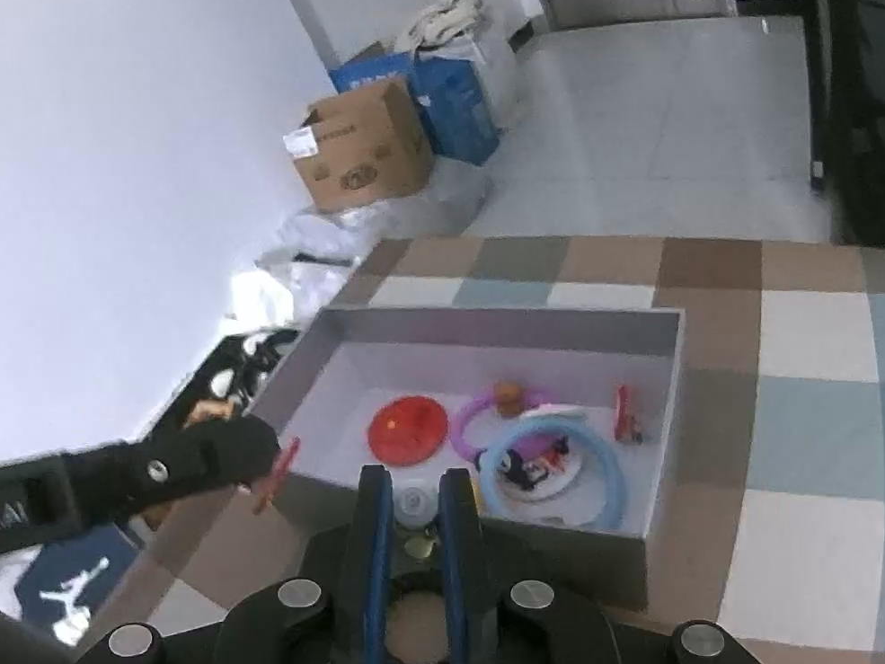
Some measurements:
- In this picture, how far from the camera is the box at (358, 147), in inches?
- 44.1 inches
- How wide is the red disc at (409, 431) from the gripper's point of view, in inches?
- 1.7 inches
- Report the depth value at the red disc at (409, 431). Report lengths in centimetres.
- 27.8 centimetres
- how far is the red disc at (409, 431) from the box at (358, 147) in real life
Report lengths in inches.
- 37.9 inches
